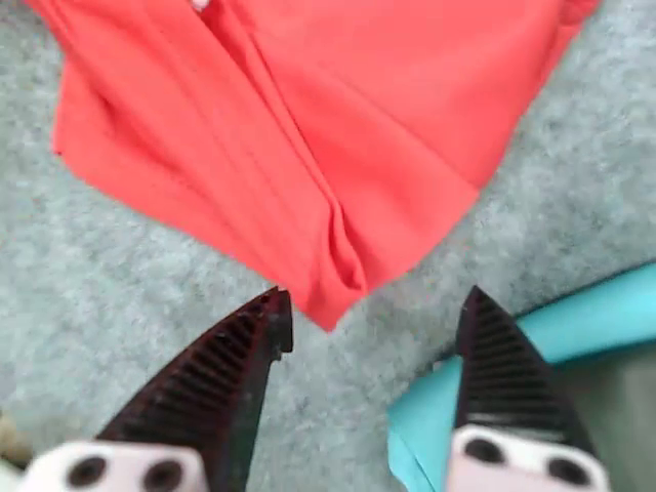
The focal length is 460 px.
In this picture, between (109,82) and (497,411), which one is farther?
(109,82)

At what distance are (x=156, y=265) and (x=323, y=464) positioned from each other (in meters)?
0.126

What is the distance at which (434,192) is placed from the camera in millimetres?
149

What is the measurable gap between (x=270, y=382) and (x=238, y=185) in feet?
0.304

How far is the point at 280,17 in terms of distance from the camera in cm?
14.2

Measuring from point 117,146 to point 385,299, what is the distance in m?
0.113

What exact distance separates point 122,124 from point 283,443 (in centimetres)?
15.5

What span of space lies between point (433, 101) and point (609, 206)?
8.2 cm

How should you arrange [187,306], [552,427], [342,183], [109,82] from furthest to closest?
1. [187,306]
2. [342,183]
3. [109,82]
4. [552,427]

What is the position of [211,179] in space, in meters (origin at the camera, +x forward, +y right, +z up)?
(0.154, -0.037, 0.020)

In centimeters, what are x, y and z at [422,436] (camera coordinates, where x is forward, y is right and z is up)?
(16.4, 3.5, -6.9)

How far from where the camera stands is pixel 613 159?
6.51 inches

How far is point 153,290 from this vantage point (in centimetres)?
18.1

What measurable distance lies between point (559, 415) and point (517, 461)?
0.015 m

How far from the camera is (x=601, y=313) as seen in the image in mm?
166

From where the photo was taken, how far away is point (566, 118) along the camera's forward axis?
0.159 meters

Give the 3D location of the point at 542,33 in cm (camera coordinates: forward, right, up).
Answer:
(13.8, 6.5, 6.1)

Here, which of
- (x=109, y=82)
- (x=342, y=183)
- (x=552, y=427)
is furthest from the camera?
(x=342, y=183)

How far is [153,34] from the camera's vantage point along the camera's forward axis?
0.137 meters

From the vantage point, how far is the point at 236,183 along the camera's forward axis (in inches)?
6.15

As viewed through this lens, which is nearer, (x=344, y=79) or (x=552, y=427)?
(x=552, y=427)

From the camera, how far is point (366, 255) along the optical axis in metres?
0.162

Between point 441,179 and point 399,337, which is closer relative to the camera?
point 441,179
